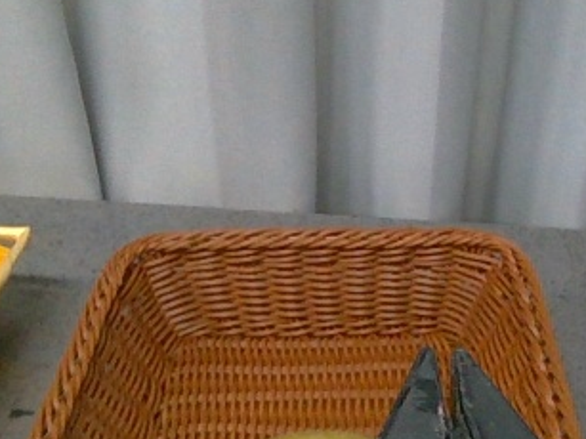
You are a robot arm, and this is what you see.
The picture puts pixel x=268, y=270 at a depth of 46.4 centimetres.
The straight-line distance between pixel x=29, y=75 and pixel x=44, y=184 is 10.5 centimetres.
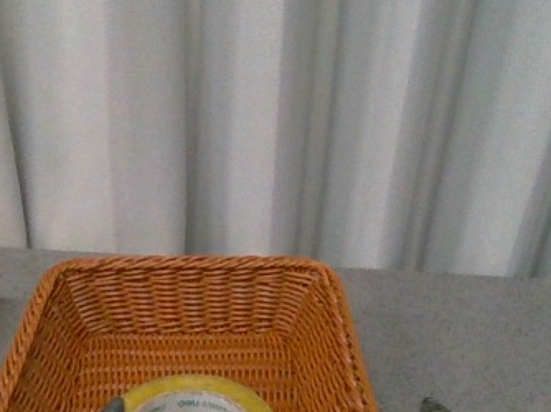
The picture puts pixel x=433, y=300 at a depth of 66.0 centimetres.
The straight-line distance between pixel x=132, y=369 and pixel x=256, y=218 is 23.7 centimetres.
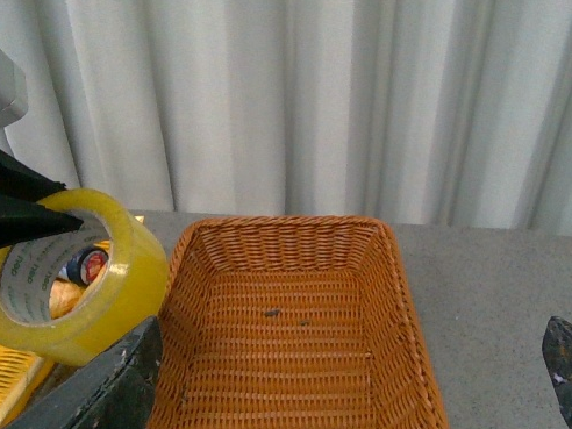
The picture puts pixel x=140, y=329 at a depth of 9.6 centimetres.
The straight-line distance between pixel x=140, y=329 and pixel x=472, y=413 is 38.8 centimetres.
